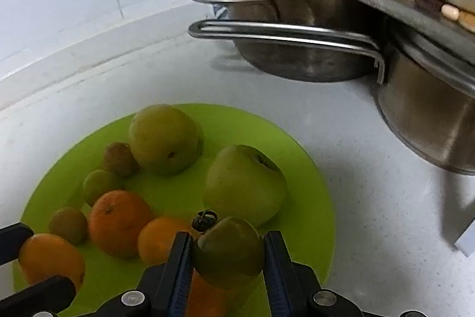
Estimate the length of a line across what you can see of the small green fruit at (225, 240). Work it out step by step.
Actual span ≈ 2.2 cm
Edge pixels: (222, 219), (233, 278)
Span in the image = √((233 − 222)² + (278 − 219)²) = 60 px
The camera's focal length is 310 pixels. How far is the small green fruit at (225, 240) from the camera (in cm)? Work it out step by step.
Depth = focal length × actual span / span in the image = 310 × 2.2 / 60 = 11.4 cm
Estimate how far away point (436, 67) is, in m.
0.16
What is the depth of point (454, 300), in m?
0.14
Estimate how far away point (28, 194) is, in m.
0.24
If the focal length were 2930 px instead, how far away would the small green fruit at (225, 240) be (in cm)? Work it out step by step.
Depth = focal length × actual span / span in the image = 2930 × 2.2 / 60 = 107.4 cm
